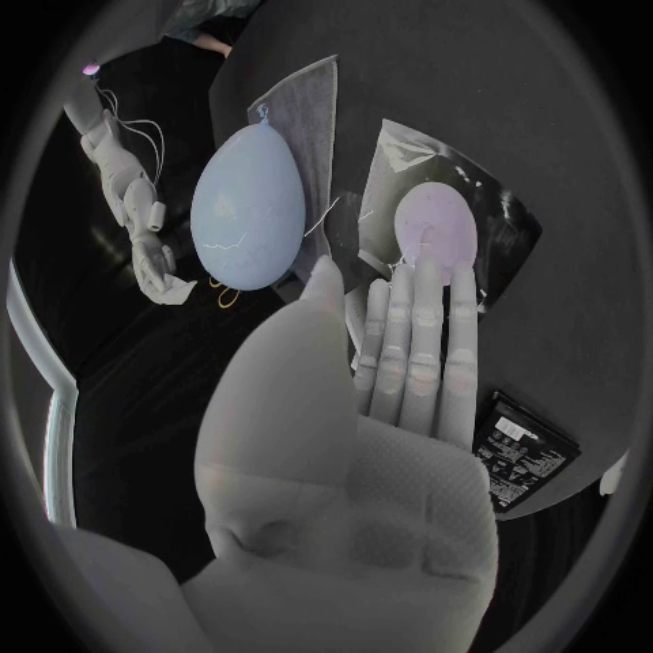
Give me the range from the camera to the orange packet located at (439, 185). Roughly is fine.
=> I'd need a view that shows the orange packet, and this one doesn't.
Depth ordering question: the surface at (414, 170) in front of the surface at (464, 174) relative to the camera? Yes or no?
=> No
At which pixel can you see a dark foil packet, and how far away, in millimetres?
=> (408, 150), 134 millimeters
